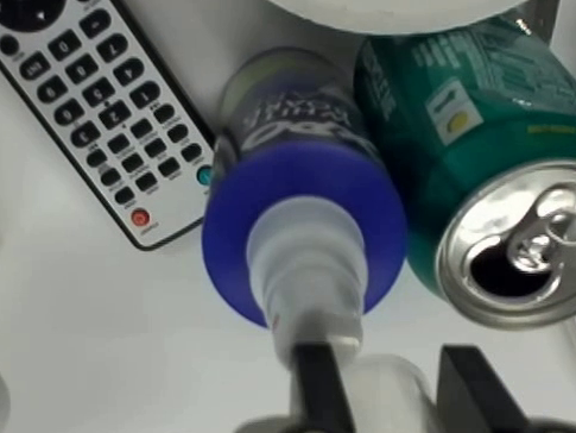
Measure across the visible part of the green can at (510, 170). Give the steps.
Real span ≈ 9.4 cm
Edges: (465, 27), (559, 321)
Span in pixels = √((559 − 465)² + (321 − 27)²) = 309 px
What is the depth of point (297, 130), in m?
0.221
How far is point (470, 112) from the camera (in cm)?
23.3
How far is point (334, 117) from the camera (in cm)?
23.5
